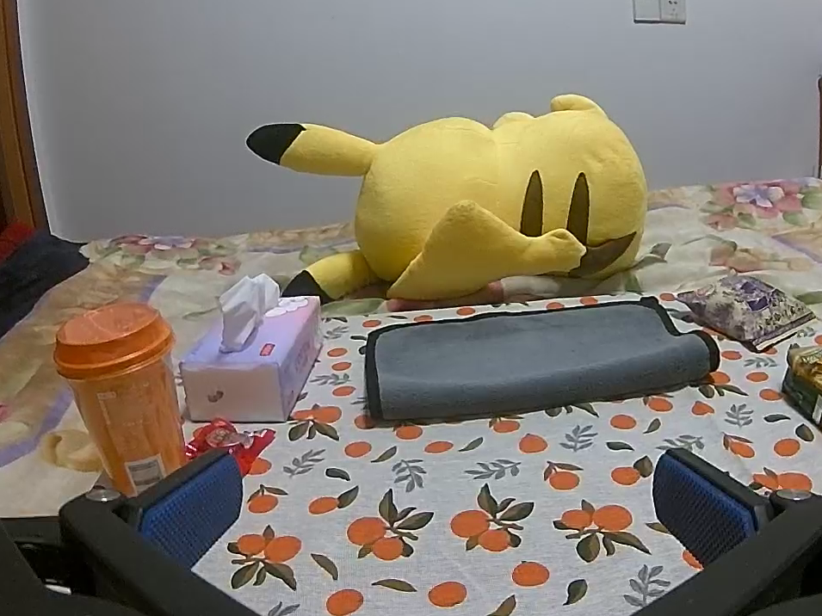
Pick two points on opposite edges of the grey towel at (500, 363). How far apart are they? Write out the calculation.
Physical size ≈ 30.6 cm
Edge pixels: (364, 380), (712, 338)
Apparent size = √((712 − 364)² + (380 − 338)²) = 351 px
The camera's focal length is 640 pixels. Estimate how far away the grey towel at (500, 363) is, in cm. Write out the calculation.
Depth = focal length × physical size ÷ apparent size = 640 × 30.6 ÷ 351 = 55.8 cm
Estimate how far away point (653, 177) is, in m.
1.92
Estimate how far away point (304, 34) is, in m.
1.71
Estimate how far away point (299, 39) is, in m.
1.71
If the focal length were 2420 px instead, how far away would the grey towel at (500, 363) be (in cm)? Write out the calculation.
Depth = focal length × physical size ÷ apparent size = 2420 × 30.6 ÷ 351 = 211.0 cm
